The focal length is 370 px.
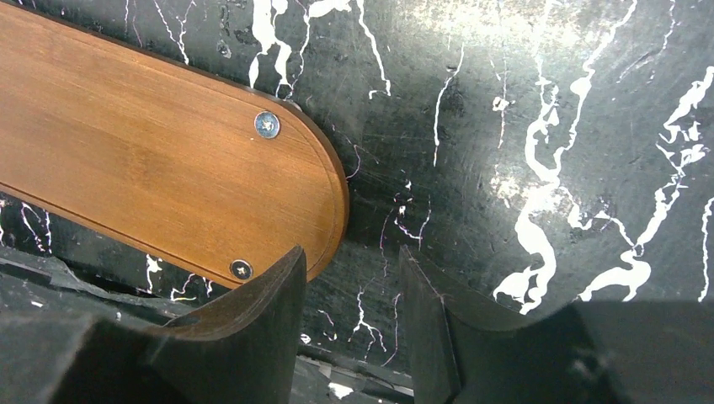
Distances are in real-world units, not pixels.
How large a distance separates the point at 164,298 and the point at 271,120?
0.17 meters

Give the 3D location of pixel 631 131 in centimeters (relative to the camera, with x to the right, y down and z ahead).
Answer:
(11.4, -3.1, 15.1)

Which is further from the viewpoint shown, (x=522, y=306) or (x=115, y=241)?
(x=115, y=241)

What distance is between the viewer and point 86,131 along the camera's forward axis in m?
0.18

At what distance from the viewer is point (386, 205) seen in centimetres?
18.6

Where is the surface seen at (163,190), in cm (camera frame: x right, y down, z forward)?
(-9.0, -0.7, 16.9)

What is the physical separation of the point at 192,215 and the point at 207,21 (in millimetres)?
94

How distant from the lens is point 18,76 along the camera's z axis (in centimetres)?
17.5

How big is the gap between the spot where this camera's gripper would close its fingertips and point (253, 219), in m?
0.04

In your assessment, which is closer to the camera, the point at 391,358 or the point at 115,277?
the point at 391,358

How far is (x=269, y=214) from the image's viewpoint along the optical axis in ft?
0.52

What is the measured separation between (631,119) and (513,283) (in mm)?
90

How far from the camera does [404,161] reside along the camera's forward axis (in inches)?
6.94

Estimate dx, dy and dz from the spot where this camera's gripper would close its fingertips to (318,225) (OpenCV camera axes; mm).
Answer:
(-9, -9, 8)

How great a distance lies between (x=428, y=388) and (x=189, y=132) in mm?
135

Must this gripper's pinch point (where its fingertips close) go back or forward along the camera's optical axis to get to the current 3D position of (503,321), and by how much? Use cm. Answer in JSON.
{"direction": "back", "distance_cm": 8.0}

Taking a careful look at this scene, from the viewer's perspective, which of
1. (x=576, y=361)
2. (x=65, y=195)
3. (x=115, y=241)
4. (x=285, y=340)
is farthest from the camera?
(x=115, y=241)

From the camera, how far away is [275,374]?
0.315 ft

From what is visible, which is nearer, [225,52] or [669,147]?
[669,147]

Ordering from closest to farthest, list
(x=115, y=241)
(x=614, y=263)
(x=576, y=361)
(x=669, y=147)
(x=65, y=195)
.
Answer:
(x=576, y=361) < (x=669, y=147) < (x=614, y=263) < (x=65, y=195) < (x=115, y=241)

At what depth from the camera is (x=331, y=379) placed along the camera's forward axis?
9.42 inches

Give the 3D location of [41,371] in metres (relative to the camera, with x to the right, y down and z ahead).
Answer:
(-0.027, 0.014, 0.031)

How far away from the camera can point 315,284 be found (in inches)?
8.35

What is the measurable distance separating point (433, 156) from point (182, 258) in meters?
0.13

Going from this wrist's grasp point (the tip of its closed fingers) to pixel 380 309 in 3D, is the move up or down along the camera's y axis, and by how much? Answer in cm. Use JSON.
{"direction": "down", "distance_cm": 4.1}

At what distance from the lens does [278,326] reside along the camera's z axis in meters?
0.10

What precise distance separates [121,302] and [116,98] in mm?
162
